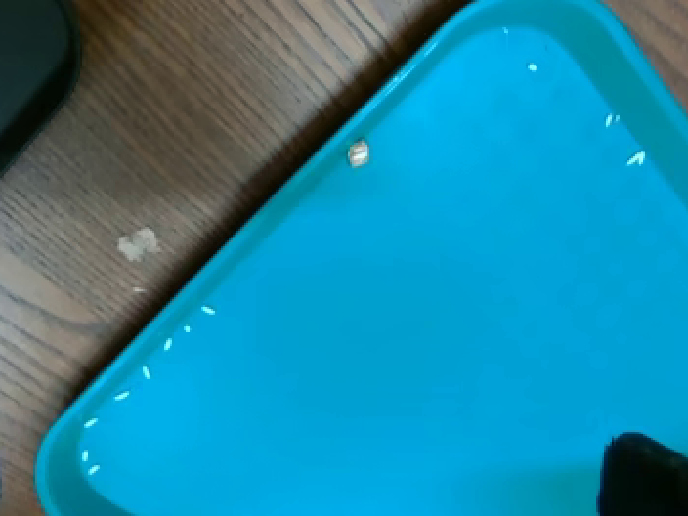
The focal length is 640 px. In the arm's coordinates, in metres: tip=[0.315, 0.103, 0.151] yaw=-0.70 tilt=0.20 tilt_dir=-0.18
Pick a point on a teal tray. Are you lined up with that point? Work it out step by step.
Teal tray: at (505, 296)
Going straight down, the gripper lands at: (227, 176)
Gap right in the image ≈ 0.119 m
Gap up in the image ≈ -0.058 m
Image right, in the arm's axes = (cos(yaw), sin(yaw)) = (cos(-0.70), sin(-0.70)) = (0.765, -0.644)
Image up, in the arm's axes = (-sin(yaw), cos(yaw)) = (0.644, 0.765)
Move = gap right × image right + gap up × image up = 0.119 × (0.765, -0.644) + (-0.058) × (0.644, 0.765) = (0.054, -0.121) m
Goal = tip + move = (0.315, 0.103) + (0.054, -0.121) = (0.369, -0.018) m
Distance to move = √(0.054² + (-0.121)²) = 0.133 m
Lined up (within 0.02 m)? 0.133 ≥ 0.02, so no
